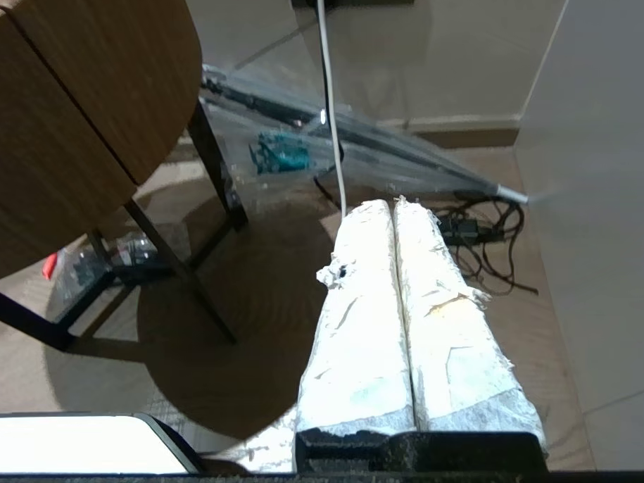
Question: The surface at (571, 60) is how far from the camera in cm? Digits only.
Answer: 62.2

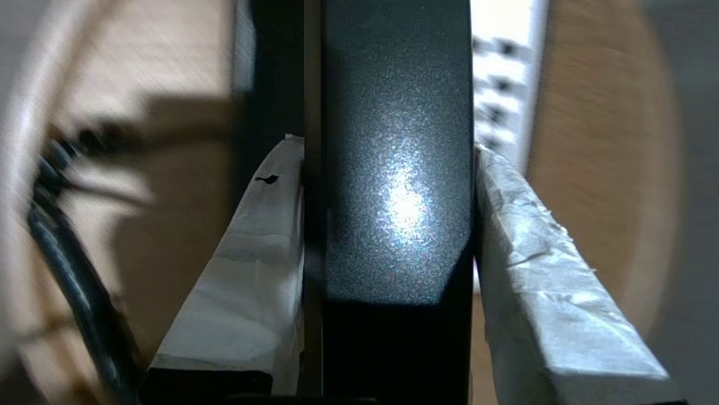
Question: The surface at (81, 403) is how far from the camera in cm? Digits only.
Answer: 23.7

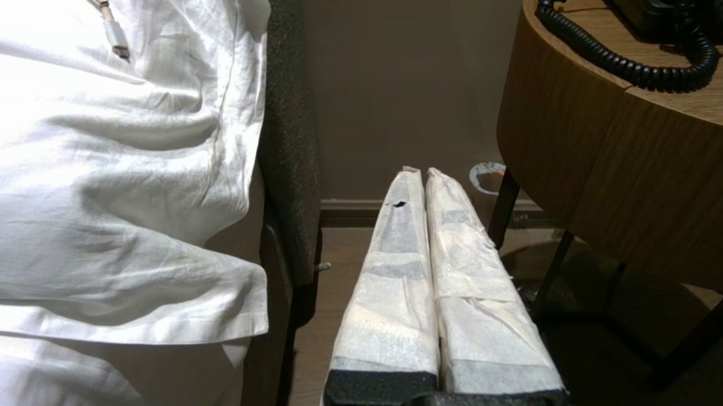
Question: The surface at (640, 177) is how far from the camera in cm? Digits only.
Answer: 34.7

